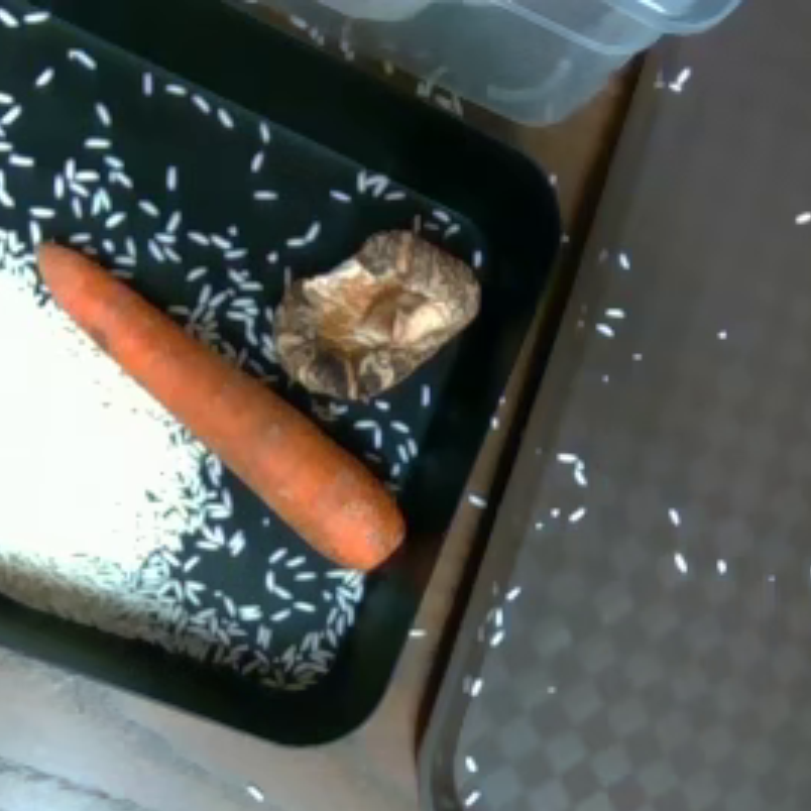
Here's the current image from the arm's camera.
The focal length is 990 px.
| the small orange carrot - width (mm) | 22 |
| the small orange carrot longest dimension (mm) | 131 |
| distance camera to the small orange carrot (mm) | 288 |
